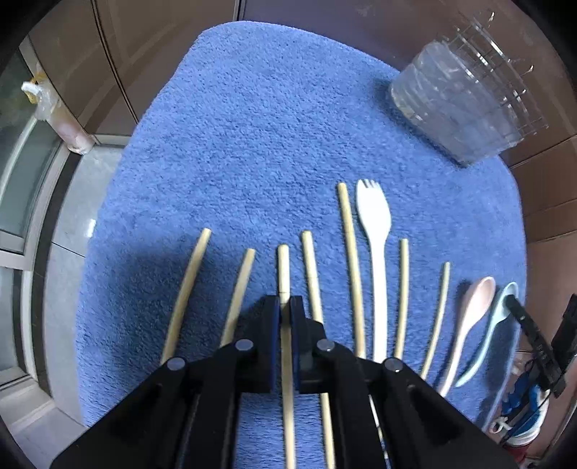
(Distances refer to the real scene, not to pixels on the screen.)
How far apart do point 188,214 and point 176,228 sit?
0.037 ft

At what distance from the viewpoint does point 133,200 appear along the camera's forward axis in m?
0.116

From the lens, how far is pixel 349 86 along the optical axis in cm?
17.0

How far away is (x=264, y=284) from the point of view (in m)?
0.126

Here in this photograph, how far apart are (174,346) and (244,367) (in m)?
0.067

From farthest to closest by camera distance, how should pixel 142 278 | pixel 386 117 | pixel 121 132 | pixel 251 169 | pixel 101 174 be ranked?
1. pixel 101 174
2. pixel 121 132
3. pixel 386 117
4. pixel 251 169
5. pixel 142 278

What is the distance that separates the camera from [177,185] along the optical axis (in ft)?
0.409

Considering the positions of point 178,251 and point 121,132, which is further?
point 121,132

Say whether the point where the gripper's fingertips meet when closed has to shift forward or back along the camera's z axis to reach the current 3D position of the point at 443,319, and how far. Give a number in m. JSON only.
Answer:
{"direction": "forward", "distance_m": 0.021}

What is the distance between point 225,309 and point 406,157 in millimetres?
191

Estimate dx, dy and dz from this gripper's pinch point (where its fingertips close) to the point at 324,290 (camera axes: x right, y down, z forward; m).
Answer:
(0.024, -0.005, 0.003)

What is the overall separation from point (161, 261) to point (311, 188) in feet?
0.345

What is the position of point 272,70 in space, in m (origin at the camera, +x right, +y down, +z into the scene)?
(-0.012, -0.155, 0.155)

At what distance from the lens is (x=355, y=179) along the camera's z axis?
0.497 feet

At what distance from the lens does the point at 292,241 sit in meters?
0.134

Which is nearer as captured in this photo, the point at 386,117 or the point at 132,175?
the point at 132,175

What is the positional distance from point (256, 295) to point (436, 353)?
0.551ft

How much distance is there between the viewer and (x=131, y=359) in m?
0.100

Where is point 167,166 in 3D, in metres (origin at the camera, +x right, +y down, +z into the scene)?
(-0.077, -0.050, 0.125)

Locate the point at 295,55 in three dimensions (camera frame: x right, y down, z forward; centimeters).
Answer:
(1.0, -18.9, 16.4)

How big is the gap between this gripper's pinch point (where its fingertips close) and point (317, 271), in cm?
2.7

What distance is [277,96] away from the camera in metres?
0.151

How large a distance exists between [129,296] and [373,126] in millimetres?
227

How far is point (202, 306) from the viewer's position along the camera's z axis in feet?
0.383

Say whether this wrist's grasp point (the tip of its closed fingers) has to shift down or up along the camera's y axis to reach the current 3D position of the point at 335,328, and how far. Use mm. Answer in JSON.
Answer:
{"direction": "down", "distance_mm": 20}

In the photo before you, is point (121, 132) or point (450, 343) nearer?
point (450, 343)

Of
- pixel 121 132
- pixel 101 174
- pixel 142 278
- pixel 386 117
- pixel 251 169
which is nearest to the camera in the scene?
pixel 142 278
